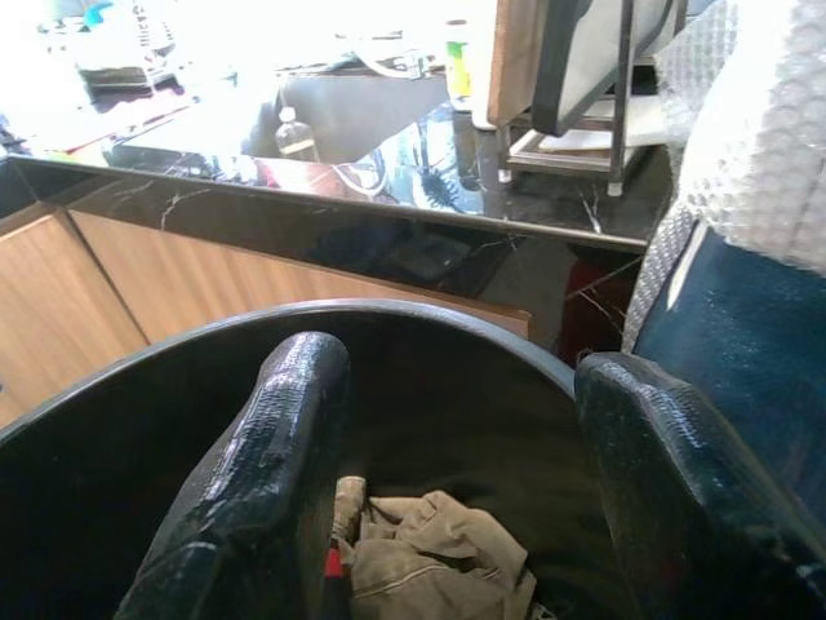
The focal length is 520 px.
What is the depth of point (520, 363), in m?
0.212
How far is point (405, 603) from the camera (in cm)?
27.5
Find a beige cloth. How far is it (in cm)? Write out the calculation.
Position in the image: (431, 558)
Edge pixels: (341, 548), (522, 548)
Span in pixels = 522 − 341 = 181 px
Actual span ≈ 10.1 cm
Distance from the camera = focal length × actual span ÷ span in pixels = 520 × 10.1 ÷ 181 = 29.0 cm
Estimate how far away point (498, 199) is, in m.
0.477
